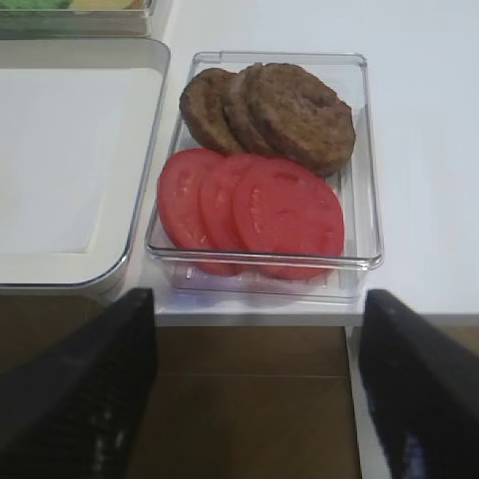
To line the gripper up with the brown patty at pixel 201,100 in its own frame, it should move 1.5 inches left and 1.0 inches up.
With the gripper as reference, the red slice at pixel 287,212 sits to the right.
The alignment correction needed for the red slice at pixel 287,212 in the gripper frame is 0.8 inches right and 1.5 inches down.
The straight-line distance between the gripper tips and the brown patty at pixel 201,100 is 9.5 inches.
